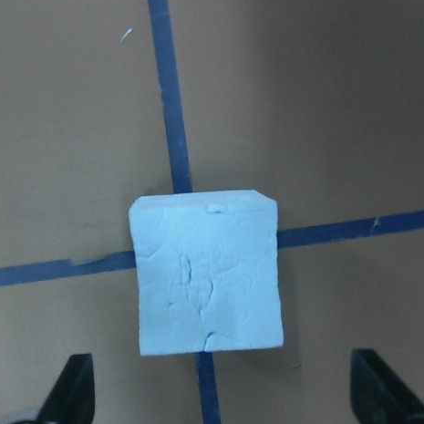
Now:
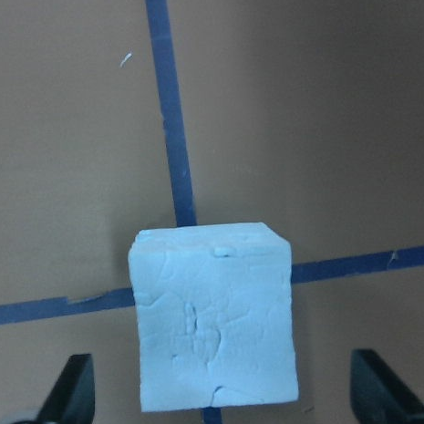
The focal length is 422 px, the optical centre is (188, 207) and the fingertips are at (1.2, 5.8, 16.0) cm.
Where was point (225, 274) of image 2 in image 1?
[217, 228]
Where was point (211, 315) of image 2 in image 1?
[204, 267]
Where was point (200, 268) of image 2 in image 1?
[194, 223]
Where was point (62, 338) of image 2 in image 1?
[66, 298]
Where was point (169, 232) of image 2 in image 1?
[166, 197]
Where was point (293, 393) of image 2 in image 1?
[278, 339]
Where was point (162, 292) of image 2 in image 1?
[160, 244]
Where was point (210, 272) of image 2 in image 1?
[203, 226]
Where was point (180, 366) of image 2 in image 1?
[175, 313]
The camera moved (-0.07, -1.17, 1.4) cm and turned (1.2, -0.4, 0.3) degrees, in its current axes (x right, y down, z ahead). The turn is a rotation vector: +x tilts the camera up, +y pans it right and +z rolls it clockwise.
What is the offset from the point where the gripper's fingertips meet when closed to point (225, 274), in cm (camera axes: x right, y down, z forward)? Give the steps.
Same point in image 1: (217, 228)
Lens distortion: small
Corrected for the turn = (217, 228) rotated by (-1.2, 0.4, -0.3) degrees = (220, 237)
Disparity in y = 237 − 274 = -37 px
Pixels from centre = 237 − 207 = 30 px
Depth = (focal length × move down − pixels from centre × move ahead) / disparity = (422 × (-1.17) − 30 × 1.4) / (-37) = (-493.74 − 42) / (-37) = -535.74 / (-37) = 14.5 cm
Right of the camera = (x − centre x) × depth / focal length = (225 − 188) × 14.5 / 422 = 1.3 cm
Down from the camera = (y − centre y) × depth / focal length = (274 − 207) × 14.5 / 422 = 2.3 cm
From the fingertips = (right, down, depth) − fingertips = (1.3, 2.3, 14.5) − (1.2, 5.8, 16.0) = (0.1, -3.5, -1.5) cm
If I closed now, would that point be between the fingertips? no
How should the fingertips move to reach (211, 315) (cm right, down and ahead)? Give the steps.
Same point in image 1: (204, 267)
Lens distortion: small
Corrected for the turn = (204, 267) rotated by (-1.2, 0.4, -0.3) degrees = (207, 276)
Disparity in y = 276 − 315 = -39 px
Pixels from centre = 276 − 207 = 69 px
Depth = (focal length × move down − pixels from centre × move ahead) / disparity = (422 × (-1.17) − 69 × 1.4) / (-39) = (-493.74 − 96.6) / (-39) = -590.34 / (-39) = 15.1 cm
Right of the camera = (x − centre x) × depth / focal length = (211 − 188) × 15.1 / 422 = 0.8 cm
Down from the camera = (y − centre y) × depth / focal length = (315 − 207) × 15.1 / 422 = 3.9 cm
From the fingertips = (right, down, depth) − fingertips = (0.8, 3.9, 15.1) − (1.2, 5.8, 16.0) = (-0.4, -1.9, -0.9) cm
If I closed now, would that point be between the fingertips? no
